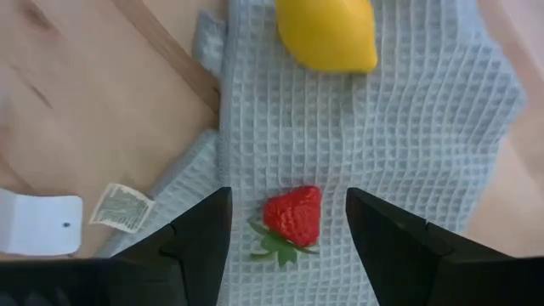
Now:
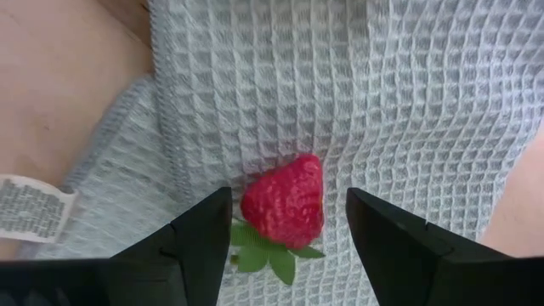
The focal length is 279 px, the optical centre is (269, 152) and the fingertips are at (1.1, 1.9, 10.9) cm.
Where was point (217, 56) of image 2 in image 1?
[257, 121]
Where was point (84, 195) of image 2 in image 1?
[159, 203]
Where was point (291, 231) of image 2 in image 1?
[297, 230]
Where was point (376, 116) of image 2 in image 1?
[359, 165]
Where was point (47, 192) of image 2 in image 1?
[139, 198]
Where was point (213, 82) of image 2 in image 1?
[253, 137]
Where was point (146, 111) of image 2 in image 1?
[210, 151]
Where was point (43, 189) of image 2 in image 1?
[137, 196]
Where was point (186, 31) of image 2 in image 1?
[240, 106]
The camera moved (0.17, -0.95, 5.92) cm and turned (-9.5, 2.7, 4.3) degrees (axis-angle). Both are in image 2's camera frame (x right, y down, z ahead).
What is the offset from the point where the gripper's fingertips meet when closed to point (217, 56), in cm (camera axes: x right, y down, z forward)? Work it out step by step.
In image 1: (257, 121)
Lens distortion: small
Without the rotation = (257, 121) rotated by (9.5, -2.7, -4.3) degrees = (239, 74)
Parallax in x = 239 − 217 = 22 px
Pixels from centre = 239 − 269 = -30 px
Depth = (focal length × move right − pixels from centre × move ahead) ÷ parallax = (279 × 0.17 − (-30) × 5.92) ÷ 22 = (47.43 − (-177.6)) ÷ 22 = 225.03 ÷ 22 = 10.2 cm
Right of the camera = (x − centre x) × depth ÷ focal length = (217 − 269) × 10.2 ÷ 279 = -1.9 cm
Down from the camera = (y − centre y) × depth ÷ focal length = (56 − 152) × 10.2 ÷ 279 = -3.5 cm
From the fingertips = (right, down, depth) − fingertips = (-1.9, -3.5, 10.2) − (1.1, 1.9, 10.9) = (-3.0, -5.4, -0.7) cm
If I closed now, would that point be between the fingertips? no
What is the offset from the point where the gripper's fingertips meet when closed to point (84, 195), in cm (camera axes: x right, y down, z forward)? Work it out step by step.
In image 1: (159, 203)
Lens distortion: small
Without the rotation = (159, 203) rotated by (9.5, -2.7, -4.3) degrees = (148, 165)
Parallax in x = 148 − 84 = 64 px
Pixels from centre = 148 − 269 = -121 px
Depth = (focal length × move right − pixels from centre × move ahead) ÷ parallax = (279 × 0.17 − (-121) × 5.92) ÷ 64 = (47.43 − (-716.32)) ÷ 64 = 763.75 ÷ 64 = 11.9 cm
Right of the camera = (x − centre x) × depth ÷ focal length = (84 − 269) × 11.9 ÷ 279 = -7.9 cm
Down from the camera = (y − centre y) × depth ÷ focal length = (195 − 152) × 11.9 ÷ 279 = 1.8 cm
From the fingertips = (right, down, depth) − fingertips = (-7.9, 1.8, 11.9) − (1.1, 1.9, 10.9) = (-9.0, -0.1, 1.0) cm
If I closed now, would that point be between the fingertips? no
